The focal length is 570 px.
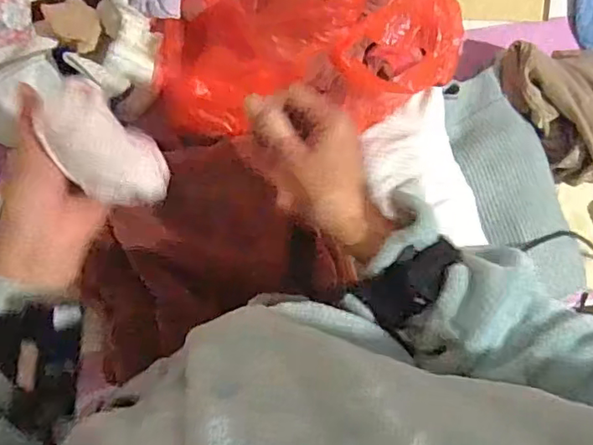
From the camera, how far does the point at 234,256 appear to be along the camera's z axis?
1.845ft

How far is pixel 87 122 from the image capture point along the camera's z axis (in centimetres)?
39.7

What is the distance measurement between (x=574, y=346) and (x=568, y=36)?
1.602ft

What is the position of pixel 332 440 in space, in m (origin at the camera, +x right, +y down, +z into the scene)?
(0.015, 0.084, 0.238)

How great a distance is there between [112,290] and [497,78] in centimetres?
46.3

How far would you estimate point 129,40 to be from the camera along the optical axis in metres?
0.565

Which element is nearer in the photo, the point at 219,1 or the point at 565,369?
the point at 565,369

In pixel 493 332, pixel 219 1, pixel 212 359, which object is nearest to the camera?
pixel 212 359

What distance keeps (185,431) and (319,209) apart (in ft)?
0.568

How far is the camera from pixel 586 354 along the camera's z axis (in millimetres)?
337

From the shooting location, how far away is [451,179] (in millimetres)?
558

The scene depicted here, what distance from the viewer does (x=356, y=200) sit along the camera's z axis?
38.8 centimetres

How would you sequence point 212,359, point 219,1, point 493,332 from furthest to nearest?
point 219,1, point 493,332, point 212,359

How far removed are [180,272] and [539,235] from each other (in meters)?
0.373

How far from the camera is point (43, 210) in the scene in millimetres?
398

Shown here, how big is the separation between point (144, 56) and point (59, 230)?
246mm

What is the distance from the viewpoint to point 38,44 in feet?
1.958

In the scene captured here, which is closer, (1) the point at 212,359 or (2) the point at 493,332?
(1) the point at 212,359

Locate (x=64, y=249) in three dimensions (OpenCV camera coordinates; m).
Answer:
(-0.156, 0.016, 0.403)

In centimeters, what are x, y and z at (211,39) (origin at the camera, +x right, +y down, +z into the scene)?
(-8.6, -18.7, 56.6)

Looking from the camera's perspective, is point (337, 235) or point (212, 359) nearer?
point (212, 359)

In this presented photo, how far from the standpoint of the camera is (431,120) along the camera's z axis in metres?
0.544

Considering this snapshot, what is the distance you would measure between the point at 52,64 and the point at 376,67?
1.104 feet
